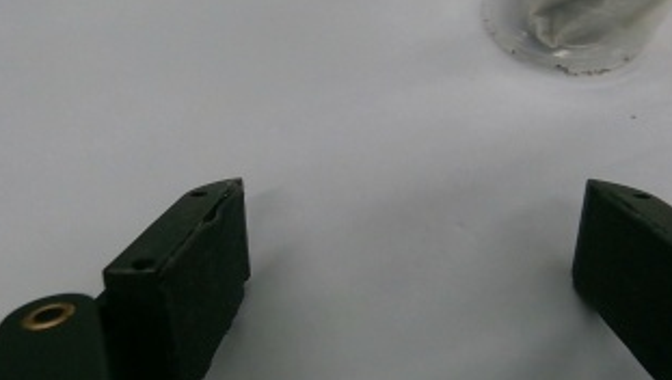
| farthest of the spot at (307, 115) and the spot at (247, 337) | the spot at (307, 115) |
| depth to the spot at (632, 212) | 7 centimeters |
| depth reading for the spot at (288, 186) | 12 centimeters |
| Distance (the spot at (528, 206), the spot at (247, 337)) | 7 centimeters |
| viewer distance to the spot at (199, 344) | 7 centimeters |
